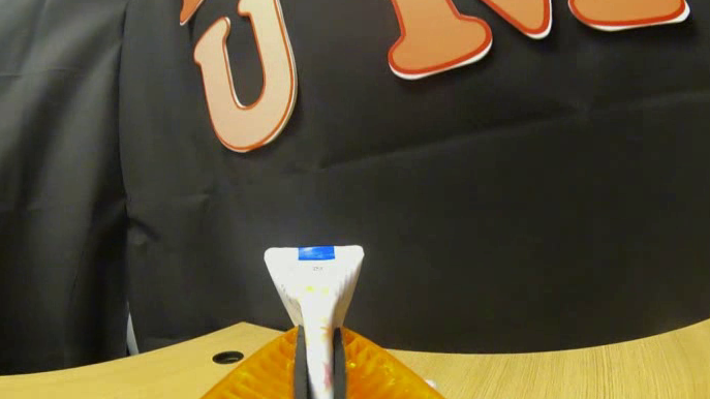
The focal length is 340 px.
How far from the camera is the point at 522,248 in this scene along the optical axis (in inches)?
12.04

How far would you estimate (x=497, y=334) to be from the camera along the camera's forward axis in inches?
13.28

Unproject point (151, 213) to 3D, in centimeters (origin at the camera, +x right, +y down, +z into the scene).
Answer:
(-44.8, 4.0, 63.4)

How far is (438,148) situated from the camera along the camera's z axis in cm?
33.1

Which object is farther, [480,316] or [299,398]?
[480,316]

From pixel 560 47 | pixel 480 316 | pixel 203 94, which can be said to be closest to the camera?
pixel 560 47

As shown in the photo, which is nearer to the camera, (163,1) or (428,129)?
(428,129)

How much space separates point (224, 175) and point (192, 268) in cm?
25.2

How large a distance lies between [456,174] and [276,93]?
0.919ft

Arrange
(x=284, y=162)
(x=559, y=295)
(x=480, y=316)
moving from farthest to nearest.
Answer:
(x=284, y=162), (x=480, y=316), (x=559, y=295)

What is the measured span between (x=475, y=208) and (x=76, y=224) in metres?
0.774

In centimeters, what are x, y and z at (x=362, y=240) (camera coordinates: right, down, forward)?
(1.0, 5.8, 41.2)

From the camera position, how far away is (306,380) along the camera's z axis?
0.094m

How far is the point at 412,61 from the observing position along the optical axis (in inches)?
12.47

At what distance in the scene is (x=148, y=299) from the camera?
63.4cm

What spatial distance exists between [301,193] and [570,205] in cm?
33.7

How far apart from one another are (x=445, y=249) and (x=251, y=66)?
0.411 m

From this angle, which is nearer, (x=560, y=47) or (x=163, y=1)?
(x=560, y=47)

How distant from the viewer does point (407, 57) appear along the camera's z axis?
0.319 m

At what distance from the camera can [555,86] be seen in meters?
0.248

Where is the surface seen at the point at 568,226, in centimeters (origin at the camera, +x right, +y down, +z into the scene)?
(21.0, 3.2, 27.4)

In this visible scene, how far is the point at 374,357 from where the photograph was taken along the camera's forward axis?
0.368ft

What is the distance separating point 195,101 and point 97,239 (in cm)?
42.5
